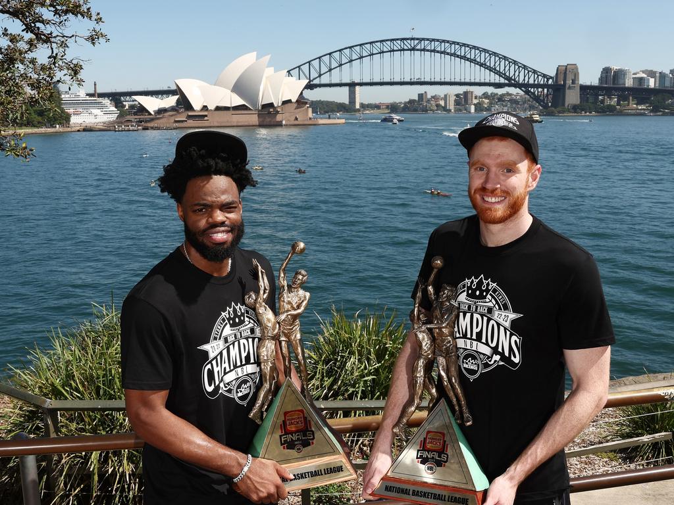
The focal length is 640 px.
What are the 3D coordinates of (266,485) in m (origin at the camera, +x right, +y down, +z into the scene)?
(-0.23, 0.75, 2.06)

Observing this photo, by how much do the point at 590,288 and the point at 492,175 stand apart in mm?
464

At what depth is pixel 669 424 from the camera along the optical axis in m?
4.96

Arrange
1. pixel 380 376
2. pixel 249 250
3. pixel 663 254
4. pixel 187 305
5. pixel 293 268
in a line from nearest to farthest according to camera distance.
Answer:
pixel 187 305 < pixel 249 250 < pixel 380 376 < pixel 293 268 < pixel 663 254

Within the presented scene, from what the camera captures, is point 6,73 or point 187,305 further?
point 6,73

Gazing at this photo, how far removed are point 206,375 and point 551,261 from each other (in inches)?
45.8

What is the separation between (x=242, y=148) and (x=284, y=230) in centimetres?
2488

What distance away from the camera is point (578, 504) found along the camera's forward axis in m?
3.81

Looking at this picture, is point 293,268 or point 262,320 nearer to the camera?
point 262,320

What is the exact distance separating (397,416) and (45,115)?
22.6ft

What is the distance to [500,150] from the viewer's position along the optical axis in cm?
207

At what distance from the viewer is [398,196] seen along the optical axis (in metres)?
36.0

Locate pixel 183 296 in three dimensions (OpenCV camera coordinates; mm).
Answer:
(-493, 143, 2059)

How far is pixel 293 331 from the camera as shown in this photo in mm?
2285

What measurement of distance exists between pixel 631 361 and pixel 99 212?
28.0 meters

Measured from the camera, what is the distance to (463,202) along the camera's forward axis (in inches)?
1326

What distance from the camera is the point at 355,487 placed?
15.5 feet

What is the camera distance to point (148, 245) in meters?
24.8

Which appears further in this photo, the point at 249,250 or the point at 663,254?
the point at 663,254

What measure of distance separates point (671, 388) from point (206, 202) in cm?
204

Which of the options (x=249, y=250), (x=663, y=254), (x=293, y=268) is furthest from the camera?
(x=663, y=254)

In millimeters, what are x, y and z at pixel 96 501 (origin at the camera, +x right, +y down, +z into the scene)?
(-1652, 1710, 4383)

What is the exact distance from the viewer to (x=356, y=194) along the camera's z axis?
1478 inches
